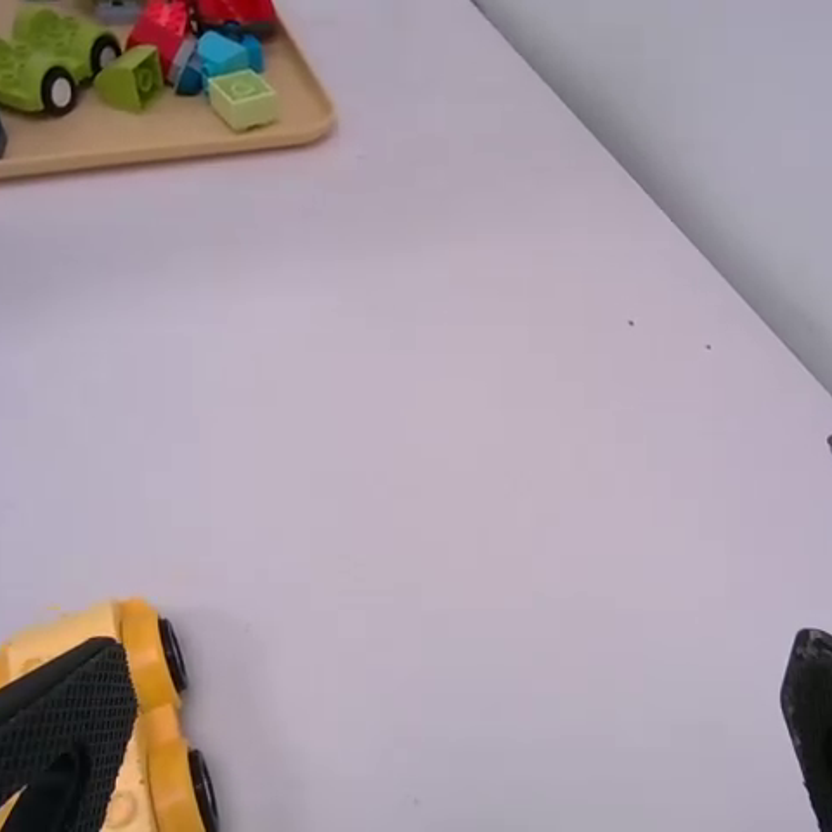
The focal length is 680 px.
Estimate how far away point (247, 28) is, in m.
0.491
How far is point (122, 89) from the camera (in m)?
0.432
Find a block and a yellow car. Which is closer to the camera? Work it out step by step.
Block: at (247, 103), depth: about 43.6 cm
Yellow car: at (162, 793), depth: about 20.1 cm
Comparison: 20.1 < 43.6
Closer: yellow car
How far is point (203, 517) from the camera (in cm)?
29.1
